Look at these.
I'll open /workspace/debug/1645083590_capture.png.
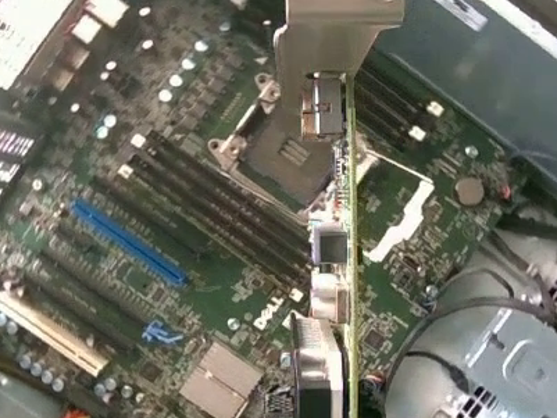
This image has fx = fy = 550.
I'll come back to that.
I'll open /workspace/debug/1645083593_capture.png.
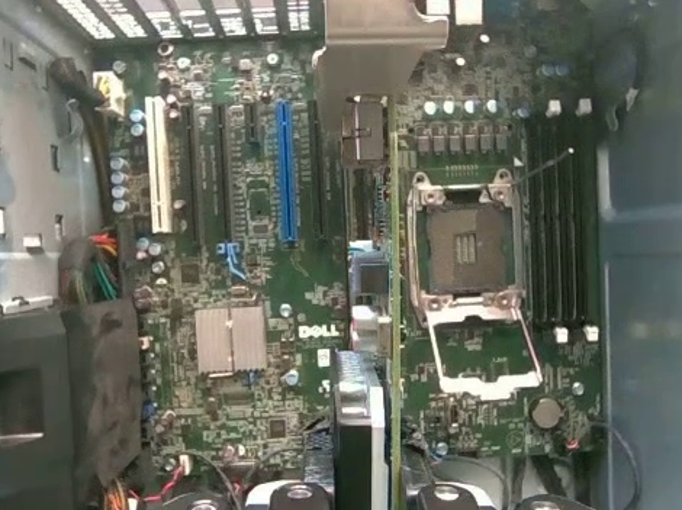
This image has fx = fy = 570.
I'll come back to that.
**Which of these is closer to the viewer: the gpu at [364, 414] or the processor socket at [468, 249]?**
The gpu

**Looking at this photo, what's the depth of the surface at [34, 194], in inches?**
11.3 inches

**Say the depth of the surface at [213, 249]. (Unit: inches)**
14.8 inches

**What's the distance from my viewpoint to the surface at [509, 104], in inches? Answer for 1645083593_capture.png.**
15.1 inches

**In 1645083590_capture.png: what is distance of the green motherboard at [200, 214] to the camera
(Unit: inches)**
14.9 inches

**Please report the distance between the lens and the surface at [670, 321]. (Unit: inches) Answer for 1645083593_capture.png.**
12.3 inches

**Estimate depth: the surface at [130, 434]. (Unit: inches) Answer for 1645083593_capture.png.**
13.1 inches

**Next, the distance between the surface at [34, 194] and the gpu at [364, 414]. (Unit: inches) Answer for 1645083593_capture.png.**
9.4 inches

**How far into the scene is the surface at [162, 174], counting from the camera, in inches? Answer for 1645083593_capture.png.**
14.2 inches

